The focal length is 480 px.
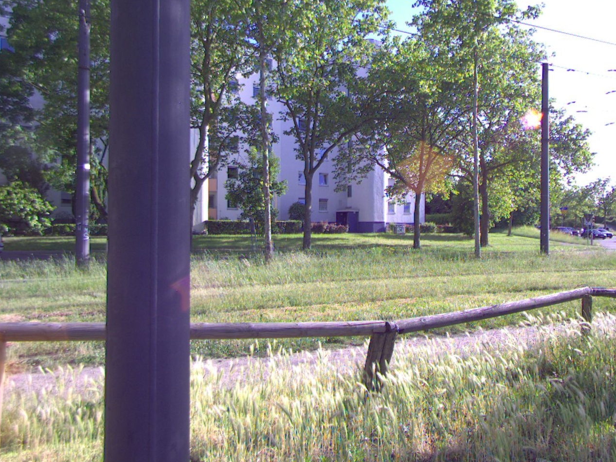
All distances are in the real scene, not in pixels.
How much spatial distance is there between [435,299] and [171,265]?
624cm

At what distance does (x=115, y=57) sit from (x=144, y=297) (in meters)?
6.61

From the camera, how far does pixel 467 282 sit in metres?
10.3

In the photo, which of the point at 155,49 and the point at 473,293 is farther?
the point at 473,293

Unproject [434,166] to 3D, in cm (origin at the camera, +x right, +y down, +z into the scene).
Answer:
(1108, -540, 4094)

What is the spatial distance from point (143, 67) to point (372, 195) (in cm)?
5026

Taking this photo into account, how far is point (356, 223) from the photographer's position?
5242cm

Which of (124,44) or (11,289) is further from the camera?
(11,289)

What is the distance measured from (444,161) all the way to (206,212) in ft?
76.0

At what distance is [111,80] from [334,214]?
171ft

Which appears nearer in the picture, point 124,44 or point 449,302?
point 124,44

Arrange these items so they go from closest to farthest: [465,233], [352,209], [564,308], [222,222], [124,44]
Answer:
[124,44] → [564,308] → [222,222] → [465,233] → [352,209]

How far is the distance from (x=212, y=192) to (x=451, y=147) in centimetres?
2440

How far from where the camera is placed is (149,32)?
1.88m

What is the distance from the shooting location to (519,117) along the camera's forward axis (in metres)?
26.0

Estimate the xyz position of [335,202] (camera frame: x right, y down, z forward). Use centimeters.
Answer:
(311, -309, 5382)

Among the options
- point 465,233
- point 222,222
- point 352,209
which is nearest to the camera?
point 222,222

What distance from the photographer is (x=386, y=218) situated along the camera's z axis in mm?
57902

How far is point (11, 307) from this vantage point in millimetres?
7552

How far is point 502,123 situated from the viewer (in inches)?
1140

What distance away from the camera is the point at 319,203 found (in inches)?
2088

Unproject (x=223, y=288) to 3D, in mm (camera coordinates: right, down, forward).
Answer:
(-1533, 1020, 8872)

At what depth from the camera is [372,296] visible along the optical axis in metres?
8.79
